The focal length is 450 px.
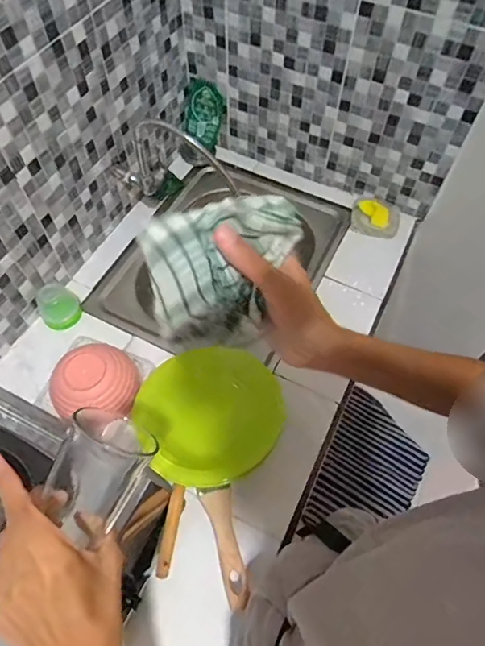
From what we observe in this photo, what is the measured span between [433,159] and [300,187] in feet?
1.029

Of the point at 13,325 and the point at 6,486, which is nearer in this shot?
the point at 6,486

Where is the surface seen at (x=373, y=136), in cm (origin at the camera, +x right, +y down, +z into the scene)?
(26.1, -37.2, 90.5)

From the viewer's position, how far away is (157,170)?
889 millimetres

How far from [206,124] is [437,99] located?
19.87 inches

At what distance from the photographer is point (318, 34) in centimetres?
79.8

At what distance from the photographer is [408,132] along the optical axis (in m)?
0.865

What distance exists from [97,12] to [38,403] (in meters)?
0.642

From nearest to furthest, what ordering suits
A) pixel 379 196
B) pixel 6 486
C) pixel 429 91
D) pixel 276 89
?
pixel 6 486 → pixel 429 91 → pixel 276 89 → pixel 379 196

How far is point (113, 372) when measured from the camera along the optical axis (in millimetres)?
737

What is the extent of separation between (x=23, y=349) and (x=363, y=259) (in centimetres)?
83.1

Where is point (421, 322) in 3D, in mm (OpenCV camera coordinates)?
(485, -1, 1227)

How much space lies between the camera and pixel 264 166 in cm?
109.6

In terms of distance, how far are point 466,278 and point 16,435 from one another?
960 mm

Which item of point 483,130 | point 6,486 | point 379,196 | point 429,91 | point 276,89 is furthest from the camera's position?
point 379,196

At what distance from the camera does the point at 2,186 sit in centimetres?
67.7

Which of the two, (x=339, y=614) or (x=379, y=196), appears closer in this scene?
(x=339, y=614)

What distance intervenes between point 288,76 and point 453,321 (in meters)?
0.745

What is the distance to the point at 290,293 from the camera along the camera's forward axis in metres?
0.341

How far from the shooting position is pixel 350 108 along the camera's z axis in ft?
2.895

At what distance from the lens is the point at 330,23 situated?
2.546 ft

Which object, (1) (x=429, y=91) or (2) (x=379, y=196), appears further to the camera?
(2) (x=379, y=196)

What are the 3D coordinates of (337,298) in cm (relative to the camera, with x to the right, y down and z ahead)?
(20.1, -5.2, 96.2)
